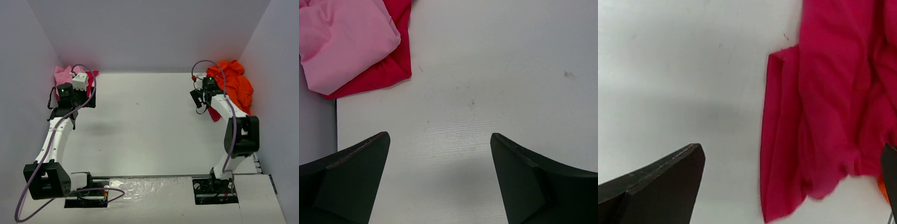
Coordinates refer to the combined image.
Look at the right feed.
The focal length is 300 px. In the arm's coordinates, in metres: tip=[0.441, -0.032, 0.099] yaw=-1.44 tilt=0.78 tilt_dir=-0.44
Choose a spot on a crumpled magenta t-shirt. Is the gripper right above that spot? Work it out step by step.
Crumpled magenta t-shirt: at (845, 78)
Going straight down, the gripper lands at: (736, 112)
Error right in the image: about 0.083 m
Error up in the image: about 0.022 m
Image right, in the arm's axes = (cos(yaw), sin(yaw)) = (cos(-1.44), sin(-1.44)) = (0.130, -0.991)
Image up, in the arm's axes = (-sin(yaw), cos(yaw)) = (0.991, 0.130)
Move = error right * image right + error up * image up = 0.083 * (0.130, -0.991) + 0.022 * (0.991, 0.130) = (0.033, -0.079) m
Goal = tip + move = (0.441, -0.032) + (0.033, -0.079) = (0.474, -0.111) m
Length of the move = sqrt(0.033^2 + (-0.079)^2) = 0.086 m
Lined up (within 0.02 m)? 0.086 >= 0.02, so no
